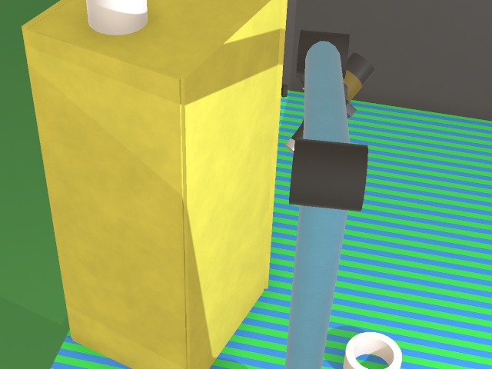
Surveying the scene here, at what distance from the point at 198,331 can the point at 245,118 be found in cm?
40.0

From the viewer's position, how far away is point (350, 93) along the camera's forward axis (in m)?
1.679

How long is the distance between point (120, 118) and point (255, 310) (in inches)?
25.76

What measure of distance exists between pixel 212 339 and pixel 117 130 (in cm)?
51.8

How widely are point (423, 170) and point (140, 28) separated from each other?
1.082 m

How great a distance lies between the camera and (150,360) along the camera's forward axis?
5.155 ft

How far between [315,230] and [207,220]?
385 mm

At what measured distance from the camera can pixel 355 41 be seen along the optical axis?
2.220m

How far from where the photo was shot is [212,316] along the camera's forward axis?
60.79 inches

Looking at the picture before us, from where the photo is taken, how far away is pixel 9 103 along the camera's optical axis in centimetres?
345.1

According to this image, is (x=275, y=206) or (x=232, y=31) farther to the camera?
(x=275, y=206)

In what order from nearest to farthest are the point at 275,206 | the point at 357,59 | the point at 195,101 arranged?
1. the point at 195,101
2. the point at 357,59
3. the point at 275,206

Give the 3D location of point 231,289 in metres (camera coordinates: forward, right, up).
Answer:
(1.592, -0.027, -0.197)

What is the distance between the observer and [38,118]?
1319 mm

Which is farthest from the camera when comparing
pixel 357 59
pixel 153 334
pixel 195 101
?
pixel 357 59

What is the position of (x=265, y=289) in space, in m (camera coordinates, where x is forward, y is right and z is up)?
(1.787, 0.041, -0.221)

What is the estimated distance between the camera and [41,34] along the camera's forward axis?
120.8 centimetres

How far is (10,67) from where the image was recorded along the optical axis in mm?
3656

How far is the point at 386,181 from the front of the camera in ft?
6.800

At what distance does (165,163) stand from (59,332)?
1467 millimetres

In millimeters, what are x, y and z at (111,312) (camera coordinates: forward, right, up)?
(1542, -245, -233)

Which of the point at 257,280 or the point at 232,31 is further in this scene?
the point at 257,280

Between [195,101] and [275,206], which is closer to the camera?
[195,101]
